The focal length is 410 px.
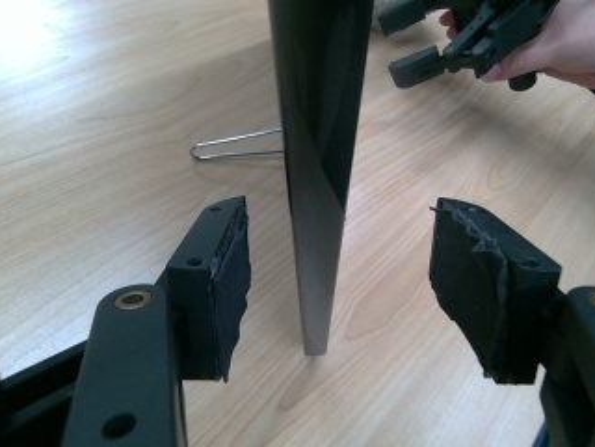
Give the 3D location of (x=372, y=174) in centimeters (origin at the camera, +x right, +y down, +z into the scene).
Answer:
(6.1, -4.0, 32.4)

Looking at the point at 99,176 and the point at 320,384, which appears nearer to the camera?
the point at 320,384

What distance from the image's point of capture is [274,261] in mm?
264

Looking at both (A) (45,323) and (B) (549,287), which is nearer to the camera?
(B) (549,287)

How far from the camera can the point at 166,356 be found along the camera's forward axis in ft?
0.193

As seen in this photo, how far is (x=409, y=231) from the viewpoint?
12.07 inches

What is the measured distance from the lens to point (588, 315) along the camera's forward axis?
0.209ft

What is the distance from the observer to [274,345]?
237 mm

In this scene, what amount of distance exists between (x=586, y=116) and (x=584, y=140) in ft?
0.155

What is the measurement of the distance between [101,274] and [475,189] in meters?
0.297

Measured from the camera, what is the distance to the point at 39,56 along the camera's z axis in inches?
11.47

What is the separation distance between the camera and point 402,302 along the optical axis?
10.84 inches

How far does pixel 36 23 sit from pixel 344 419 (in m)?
0.355

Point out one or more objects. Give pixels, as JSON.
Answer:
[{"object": "wire stand", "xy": [238, 146]}]

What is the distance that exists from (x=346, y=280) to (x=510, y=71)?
0.738ft

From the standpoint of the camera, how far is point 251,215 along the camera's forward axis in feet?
0.906

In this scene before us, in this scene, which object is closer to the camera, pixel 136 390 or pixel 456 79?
pixel 136 390

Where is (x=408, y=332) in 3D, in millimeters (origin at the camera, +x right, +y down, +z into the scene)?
(73, 72, 266)
